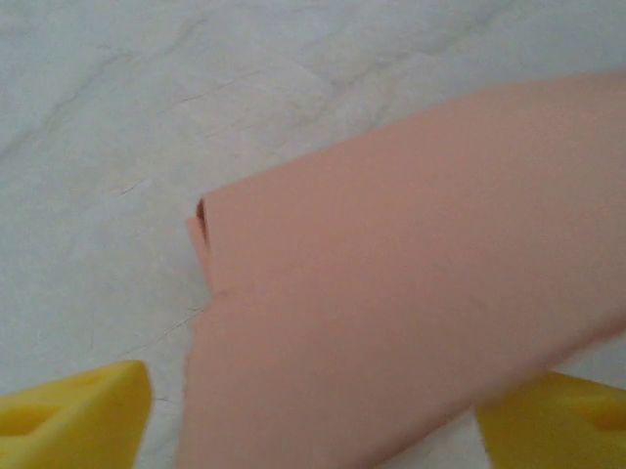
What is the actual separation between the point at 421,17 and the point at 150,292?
24.2 cm

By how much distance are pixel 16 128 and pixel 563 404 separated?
0.925ft

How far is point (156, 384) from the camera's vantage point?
0.164 metres

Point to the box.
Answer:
(411, 294)

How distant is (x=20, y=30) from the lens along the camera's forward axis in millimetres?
257

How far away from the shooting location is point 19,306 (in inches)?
7.04

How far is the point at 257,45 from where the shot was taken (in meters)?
0.247

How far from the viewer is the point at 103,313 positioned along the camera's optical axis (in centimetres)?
17.7

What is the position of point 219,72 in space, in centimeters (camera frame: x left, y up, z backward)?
(5.5, 10.1, -23.8)

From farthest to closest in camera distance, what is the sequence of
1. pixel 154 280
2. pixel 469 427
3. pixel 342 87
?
pixel 342 87 > pixel 154 280 > pixel 469 427

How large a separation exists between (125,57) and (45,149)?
3.10 inches

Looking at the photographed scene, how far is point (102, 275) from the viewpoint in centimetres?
18.5

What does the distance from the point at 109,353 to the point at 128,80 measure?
165 millimetres

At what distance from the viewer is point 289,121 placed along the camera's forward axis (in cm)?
22.1

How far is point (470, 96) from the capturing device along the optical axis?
0.738 ft

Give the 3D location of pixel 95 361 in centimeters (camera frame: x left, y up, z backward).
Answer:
(9.4, -5.5, -16.8)

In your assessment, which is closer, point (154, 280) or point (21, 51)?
point (154, 280)

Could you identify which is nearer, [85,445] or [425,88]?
[85,445]
